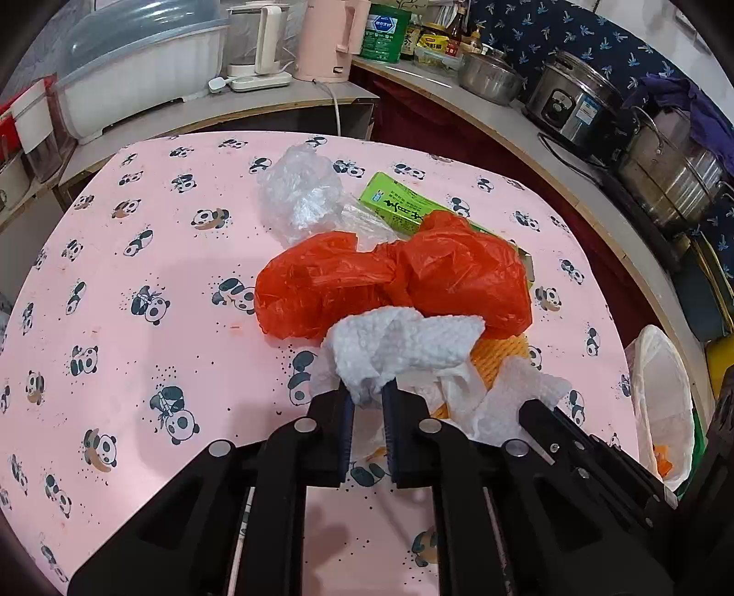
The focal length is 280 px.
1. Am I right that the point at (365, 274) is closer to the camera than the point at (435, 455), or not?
No
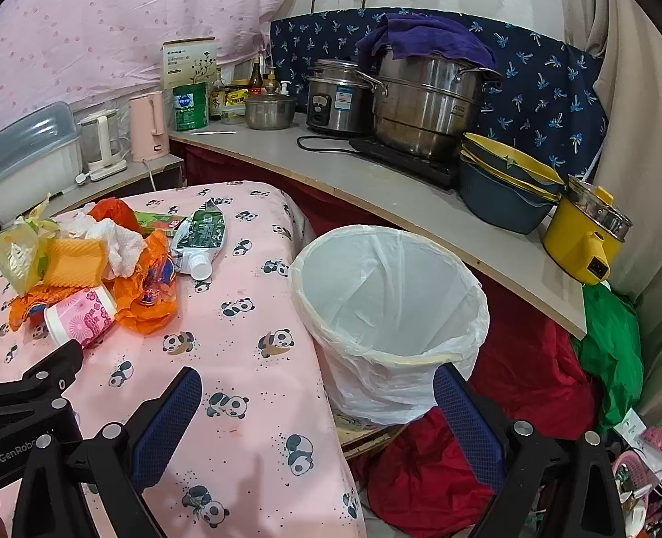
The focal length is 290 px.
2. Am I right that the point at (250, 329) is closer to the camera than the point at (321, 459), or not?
No
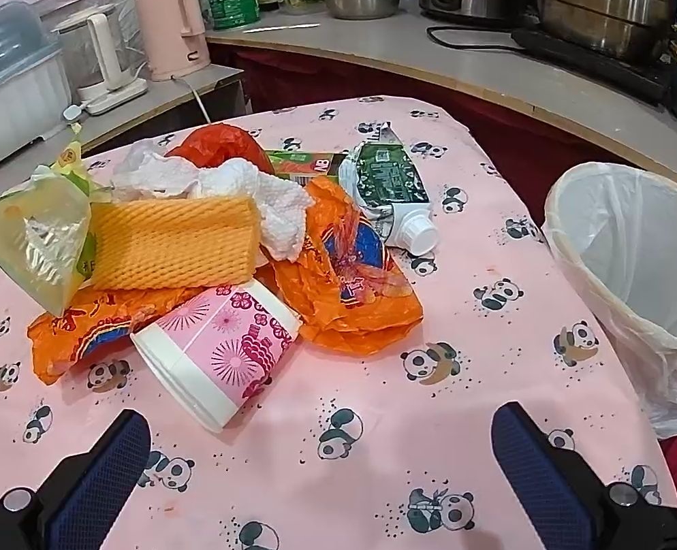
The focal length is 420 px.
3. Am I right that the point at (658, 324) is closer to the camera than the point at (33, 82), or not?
Yes
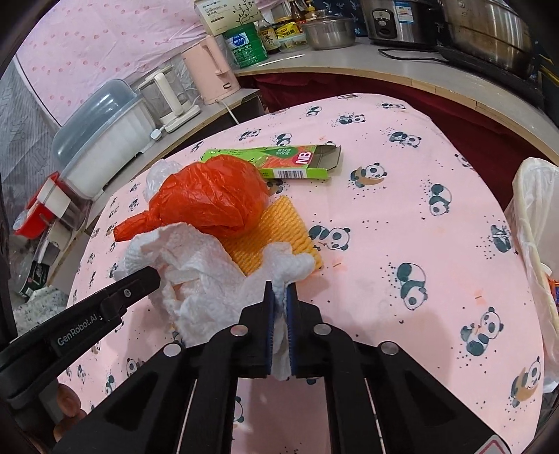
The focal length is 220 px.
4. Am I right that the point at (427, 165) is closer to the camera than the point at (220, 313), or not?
No
